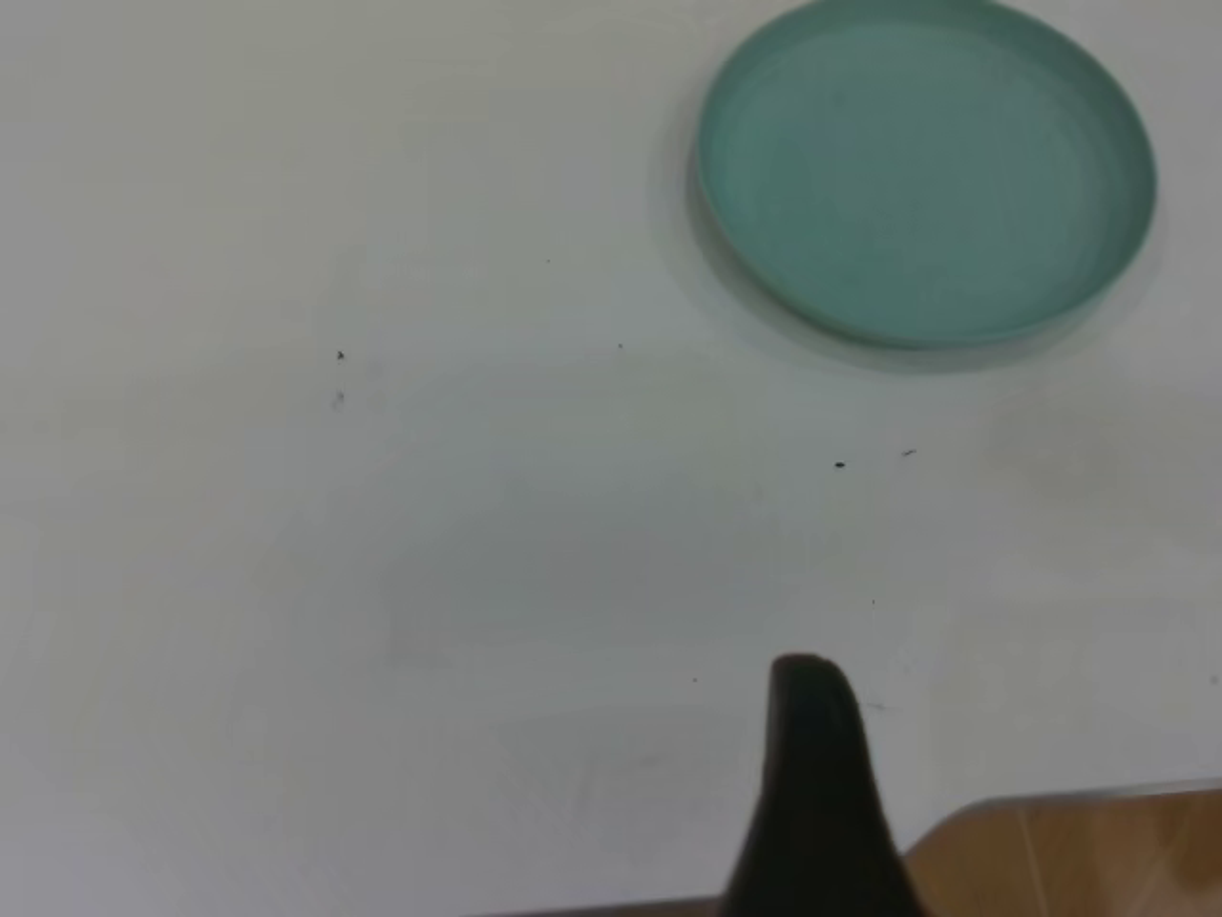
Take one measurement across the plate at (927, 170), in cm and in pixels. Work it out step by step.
True size ~ 19.8 cm
Edges: (699, 172), (1154, 172)
Apparent size = 1154 - 699 = 455 px
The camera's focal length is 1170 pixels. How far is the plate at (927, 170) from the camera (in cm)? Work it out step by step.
Distance = focal length * true size / apparent size = 1170 * 19.8 / 455 = 50.9 cm
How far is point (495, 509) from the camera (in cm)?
45.8
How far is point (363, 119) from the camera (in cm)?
54.0
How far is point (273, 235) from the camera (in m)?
0.513
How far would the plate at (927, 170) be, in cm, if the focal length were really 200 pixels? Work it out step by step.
Distance = focal length * true size / apparent size = 200 * 19.8 / 455 = 8.7 cm
